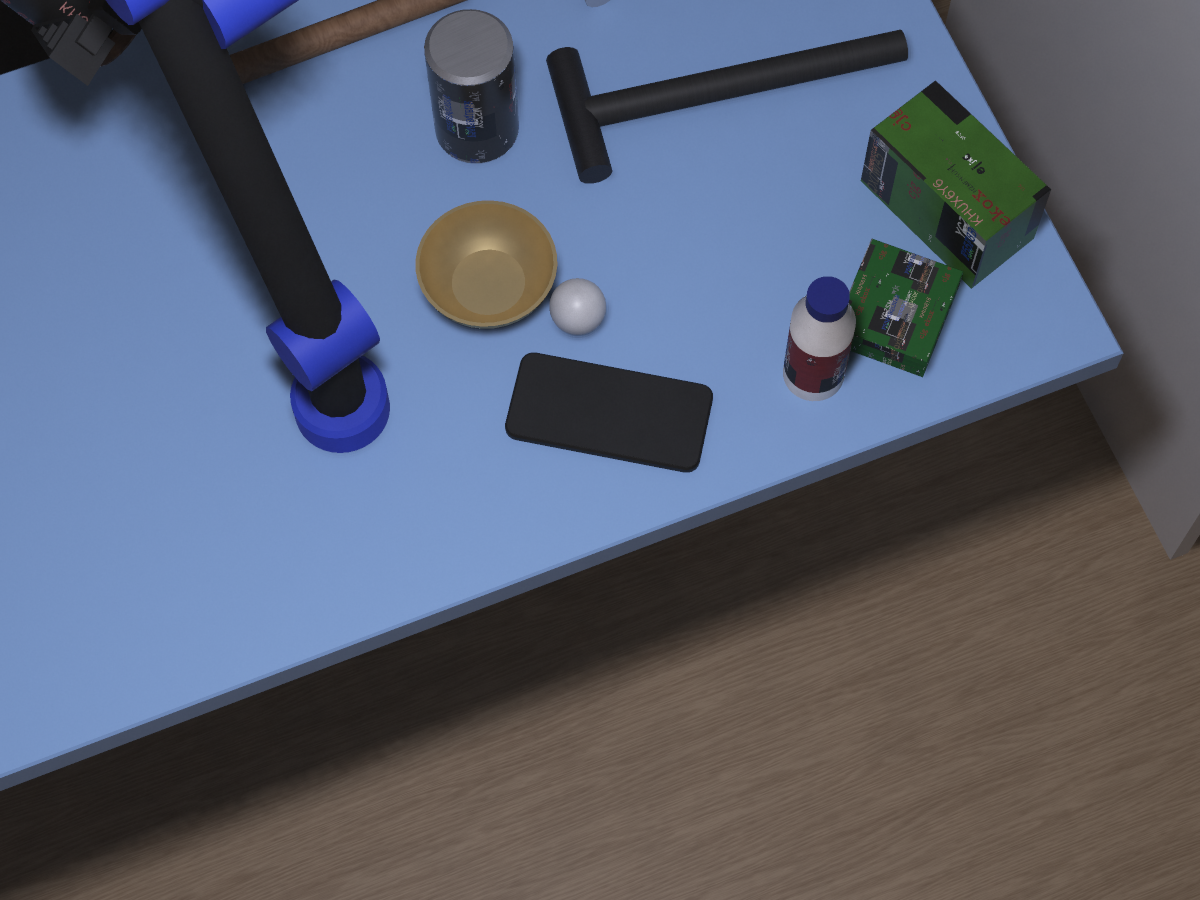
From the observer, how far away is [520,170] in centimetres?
180.3

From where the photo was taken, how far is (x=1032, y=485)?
7.721 ft

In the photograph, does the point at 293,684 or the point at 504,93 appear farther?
the point at 293,684

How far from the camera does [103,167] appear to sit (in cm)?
180.6

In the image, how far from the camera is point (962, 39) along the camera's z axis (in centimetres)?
235.9

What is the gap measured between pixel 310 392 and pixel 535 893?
718mm

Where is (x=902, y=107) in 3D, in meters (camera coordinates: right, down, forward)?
(0.227, -0.257, 1.733)

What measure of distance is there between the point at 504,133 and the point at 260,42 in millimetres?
227

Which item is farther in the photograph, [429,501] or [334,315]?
[429,501]

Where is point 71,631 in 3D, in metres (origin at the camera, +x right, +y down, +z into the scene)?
(-0.379, 0.130, 1.655)

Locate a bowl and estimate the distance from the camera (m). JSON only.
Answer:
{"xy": [486, 264], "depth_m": 1.766}

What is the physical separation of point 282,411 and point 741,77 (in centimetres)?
44.4

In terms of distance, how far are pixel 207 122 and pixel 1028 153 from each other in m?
1.112

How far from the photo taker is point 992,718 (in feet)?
7.404

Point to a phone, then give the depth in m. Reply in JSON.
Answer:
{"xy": [609, 412], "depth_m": 1.712}

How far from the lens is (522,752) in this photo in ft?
7.367

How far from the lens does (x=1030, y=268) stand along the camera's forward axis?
1.767 metres

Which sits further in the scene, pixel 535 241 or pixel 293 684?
pixel 293 684

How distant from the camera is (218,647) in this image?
165.0cm
